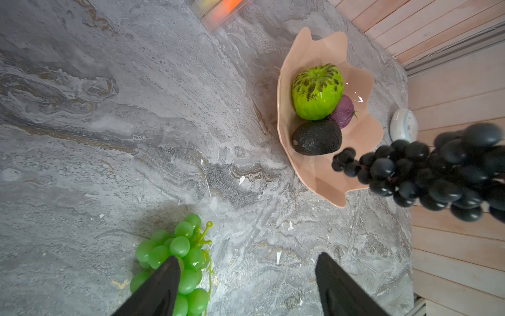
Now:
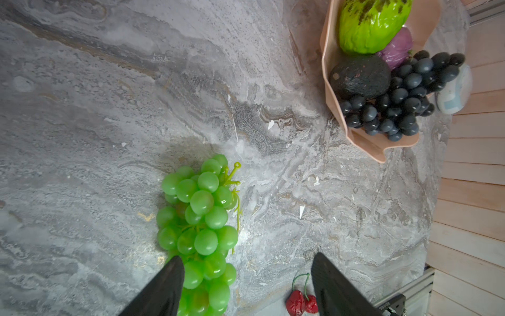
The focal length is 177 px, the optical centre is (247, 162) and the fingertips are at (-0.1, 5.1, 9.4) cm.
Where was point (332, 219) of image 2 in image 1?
[310, 261]
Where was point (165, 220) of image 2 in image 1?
[138, 287]
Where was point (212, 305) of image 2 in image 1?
out of view
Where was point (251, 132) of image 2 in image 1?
[224, 189]
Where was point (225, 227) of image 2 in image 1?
[196, 291]
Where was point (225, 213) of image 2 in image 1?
[196, 274]
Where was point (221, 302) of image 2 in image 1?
out of view
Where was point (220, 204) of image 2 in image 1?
[191, 267]
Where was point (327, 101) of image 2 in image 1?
[289, 159]
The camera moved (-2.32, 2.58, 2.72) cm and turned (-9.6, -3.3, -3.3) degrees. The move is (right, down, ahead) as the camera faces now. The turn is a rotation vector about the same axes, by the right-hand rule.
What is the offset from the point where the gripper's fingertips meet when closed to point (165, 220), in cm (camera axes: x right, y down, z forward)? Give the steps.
Match in image 1: (138, 287)
Lens distortion: small, but non-square pixels can throw off triangulation
Depth by eye: about 16.0 cm
Right of the camera: about -7.4 cm
Down from the camera: about 4.8 cm
Offset = (right, down, depth) - fingertips = (-7.4, 4.8, 16.0) - (-0.1, 5.1, 9.4) = (-7.3, -0.3, 6.6) cm
Would the fingertips close on that exact spot? no
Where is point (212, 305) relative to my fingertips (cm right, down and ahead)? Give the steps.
Match in image 1: out of view, so can't triangulate
Depth by eye: about 14.5 cm
Right of the camera: about -2.8 cm
Down from the camera: about 10.9 cm
Offset = (right, down, depth) - fingertips = (-2.8, 10.9, 14.5) - (-0.1, 5.1, 9.4) = (-2.7, 5.8, 5.1) cm
Would the fingertips close on that exact spot? no
